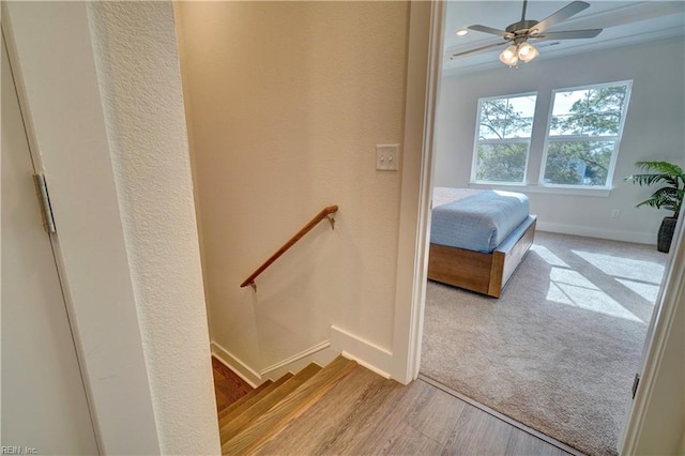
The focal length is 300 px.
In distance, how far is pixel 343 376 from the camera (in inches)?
59.0

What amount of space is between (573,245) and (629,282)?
114 centimetres

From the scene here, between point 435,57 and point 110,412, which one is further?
point 435,57

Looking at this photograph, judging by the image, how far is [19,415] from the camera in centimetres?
51

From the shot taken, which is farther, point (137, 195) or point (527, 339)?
point (527, 339)

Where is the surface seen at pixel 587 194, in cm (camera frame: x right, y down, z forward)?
(337, -46, 409)

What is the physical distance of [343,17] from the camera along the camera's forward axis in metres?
1.33

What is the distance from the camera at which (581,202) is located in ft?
13.6

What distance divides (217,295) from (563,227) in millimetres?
4716

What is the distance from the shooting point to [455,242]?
250 cm

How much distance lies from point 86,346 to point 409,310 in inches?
45.1

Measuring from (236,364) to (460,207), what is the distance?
2.52 metres

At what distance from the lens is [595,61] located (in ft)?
12.4

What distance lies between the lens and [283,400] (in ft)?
4.63

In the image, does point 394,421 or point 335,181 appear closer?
point 394,421

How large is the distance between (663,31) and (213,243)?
5.29 metres

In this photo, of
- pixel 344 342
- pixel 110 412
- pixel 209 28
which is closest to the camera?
pixel 110 412

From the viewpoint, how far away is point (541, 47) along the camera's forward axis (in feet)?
12.6

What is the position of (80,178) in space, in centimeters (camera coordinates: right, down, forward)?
(-44, -8, 49)

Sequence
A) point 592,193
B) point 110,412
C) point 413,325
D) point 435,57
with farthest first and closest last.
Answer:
point 592,193 > point 413,325 > point 435,57 > point 110,412

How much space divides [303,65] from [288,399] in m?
1.65

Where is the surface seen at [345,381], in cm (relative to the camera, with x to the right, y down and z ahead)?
(1, 75, 146)

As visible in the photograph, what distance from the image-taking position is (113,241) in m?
0.54
